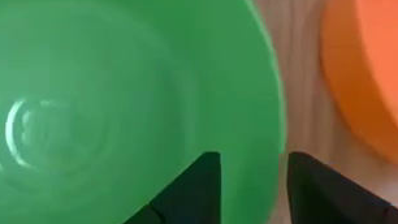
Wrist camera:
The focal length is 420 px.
Q1. camera to the point at column 245, row 106 distance pls
Use centimeters.
A1. 11.9

Q2. Let me know the depth of the point at column 114, row 103. Use centimeters.
A2. 14.4

Q3. Quick one: depth of the point at column 203, row 164 in centimeters?
A3. 9.7

Q4. At what distance from the camera does the point at column 172, row 207 appear in centimeters?
A4. 7.5

Q5. Camera distance of the point at column 108, row 94 in centimeters?
A5. 14.4

Q6. Estimate the camera's range to the point at column 21, row 152. Use centimeters.
A6. 13.8

Q7. I want to know how far the point at column 145, row 154 is from the camera. Use centimeters.
A7. 14.4

